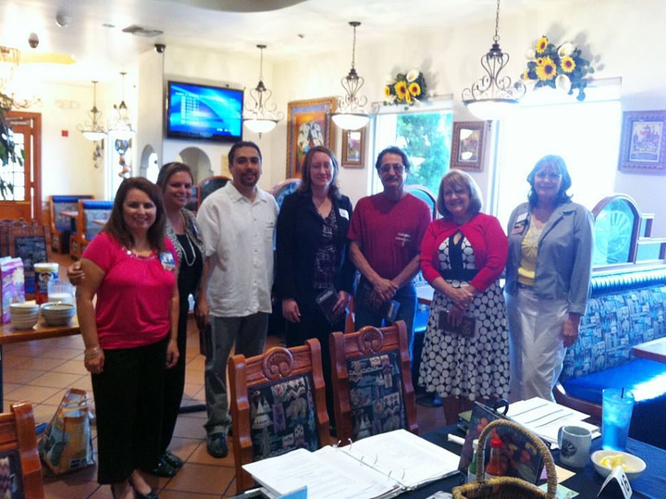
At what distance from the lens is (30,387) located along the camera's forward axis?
12.5 ft

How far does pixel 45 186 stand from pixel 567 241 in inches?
415

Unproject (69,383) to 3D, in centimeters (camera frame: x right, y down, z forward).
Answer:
(-176, 90, 388)

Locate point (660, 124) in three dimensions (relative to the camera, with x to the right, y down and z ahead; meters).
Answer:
(2.26, -0.86, 4.01)

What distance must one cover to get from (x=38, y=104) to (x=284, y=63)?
18.3 ft

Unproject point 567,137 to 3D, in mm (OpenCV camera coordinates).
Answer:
(1990, -946, 4932)

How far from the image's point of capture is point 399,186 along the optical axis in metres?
2.87

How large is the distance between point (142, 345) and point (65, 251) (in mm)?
8602

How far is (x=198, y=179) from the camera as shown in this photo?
310 inches

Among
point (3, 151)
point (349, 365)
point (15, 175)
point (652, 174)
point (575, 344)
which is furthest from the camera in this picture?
point (15, 175)

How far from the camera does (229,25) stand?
19.6 feet

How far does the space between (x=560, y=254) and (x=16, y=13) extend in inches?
216

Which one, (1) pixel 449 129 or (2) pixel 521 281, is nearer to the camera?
(2) pixel 521 281

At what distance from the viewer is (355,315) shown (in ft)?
10.0

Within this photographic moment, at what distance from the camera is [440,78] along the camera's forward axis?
5710mm

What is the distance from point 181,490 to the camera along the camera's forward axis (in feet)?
8.54

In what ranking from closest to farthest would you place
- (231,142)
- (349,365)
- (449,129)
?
1. (349,365)
2. (449,129)
3. (231,142)

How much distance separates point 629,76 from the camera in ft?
13.8

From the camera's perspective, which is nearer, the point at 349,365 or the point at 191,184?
the point at 349,365

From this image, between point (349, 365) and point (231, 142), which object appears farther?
point (231, 142)

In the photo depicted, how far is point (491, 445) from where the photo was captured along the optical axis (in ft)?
4.29

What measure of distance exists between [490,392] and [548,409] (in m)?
0.85

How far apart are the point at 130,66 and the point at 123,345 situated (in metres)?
7.60
